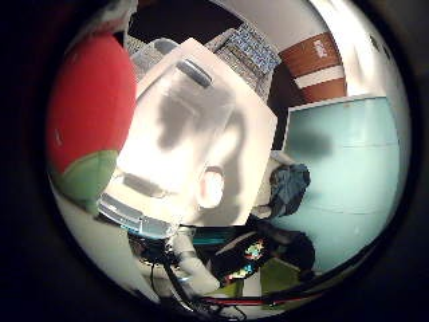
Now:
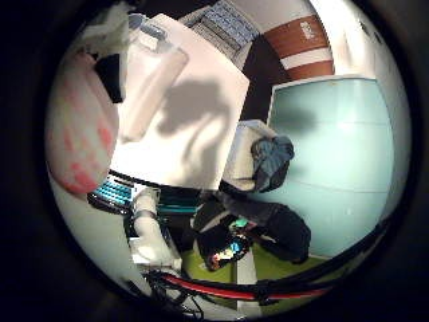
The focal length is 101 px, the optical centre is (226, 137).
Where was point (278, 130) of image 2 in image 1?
[293, 155]
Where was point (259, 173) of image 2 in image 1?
[276, 201]
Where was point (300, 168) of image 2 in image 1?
[313, 193]
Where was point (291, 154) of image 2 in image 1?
[307, 182]
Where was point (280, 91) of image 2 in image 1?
[295, 114]
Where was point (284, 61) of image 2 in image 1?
[298, 80]
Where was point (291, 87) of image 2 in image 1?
[305, 110]
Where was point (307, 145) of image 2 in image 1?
[320, 169]
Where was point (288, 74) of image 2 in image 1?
[302, 94]
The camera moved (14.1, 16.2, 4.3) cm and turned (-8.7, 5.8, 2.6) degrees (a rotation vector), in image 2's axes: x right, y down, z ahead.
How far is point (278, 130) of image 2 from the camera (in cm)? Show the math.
Same point in image 1: (293, 155)
Lens distortion: too large to triangulate
Depth by eye ~ 217.5 cm
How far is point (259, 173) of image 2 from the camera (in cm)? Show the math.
Same point in image 1: (276, 201)
Lens distortion: too large to triangulate
Depth by eye ~ 123.0 cm
